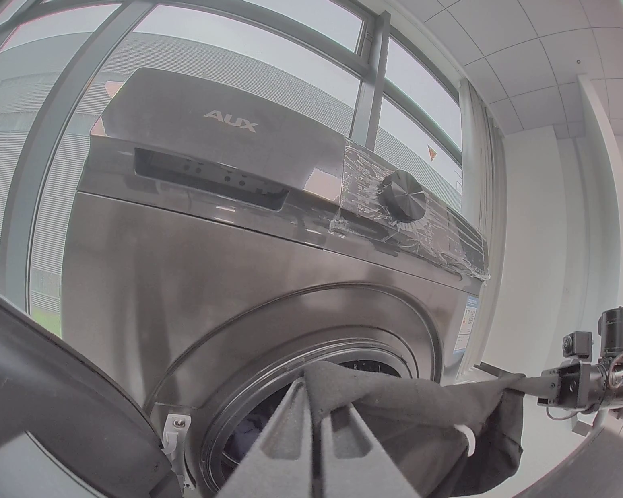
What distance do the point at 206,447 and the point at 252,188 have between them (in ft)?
0.825

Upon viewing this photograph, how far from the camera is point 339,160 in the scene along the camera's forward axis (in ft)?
0.616

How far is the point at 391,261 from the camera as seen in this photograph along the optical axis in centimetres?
21.6

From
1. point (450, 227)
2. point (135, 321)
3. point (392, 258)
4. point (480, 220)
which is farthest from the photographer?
point (480, 220)

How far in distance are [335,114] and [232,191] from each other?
1.223 meters

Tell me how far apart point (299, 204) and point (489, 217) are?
2094mm

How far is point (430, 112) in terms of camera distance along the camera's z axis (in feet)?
4.653

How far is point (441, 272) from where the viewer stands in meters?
0.260

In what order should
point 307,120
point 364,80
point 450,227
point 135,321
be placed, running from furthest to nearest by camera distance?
point 364,80 → point 450,227 → point 307,120 → point 135,321

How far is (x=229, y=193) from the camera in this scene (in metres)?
0.149

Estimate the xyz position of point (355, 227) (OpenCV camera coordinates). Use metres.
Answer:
(0.041, -0.020, 0.192)

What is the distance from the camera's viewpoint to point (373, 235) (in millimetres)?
201

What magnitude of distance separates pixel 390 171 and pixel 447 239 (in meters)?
0.129

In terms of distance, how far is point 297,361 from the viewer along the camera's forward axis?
18.1 cm

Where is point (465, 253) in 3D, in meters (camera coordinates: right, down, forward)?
(0.245, 0.002, 0.286)

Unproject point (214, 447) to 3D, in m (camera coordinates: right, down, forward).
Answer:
(-0.099, 0.198, 0.142)

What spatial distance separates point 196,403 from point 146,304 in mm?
103

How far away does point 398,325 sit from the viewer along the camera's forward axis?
0.241m

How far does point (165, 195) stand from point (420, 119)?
1.839 m

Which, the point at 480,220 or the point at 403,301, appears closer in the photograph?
the point at 403,301

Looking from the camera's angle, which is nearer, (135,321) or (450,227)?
(135,321)

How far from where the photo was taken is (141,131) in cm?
11.2
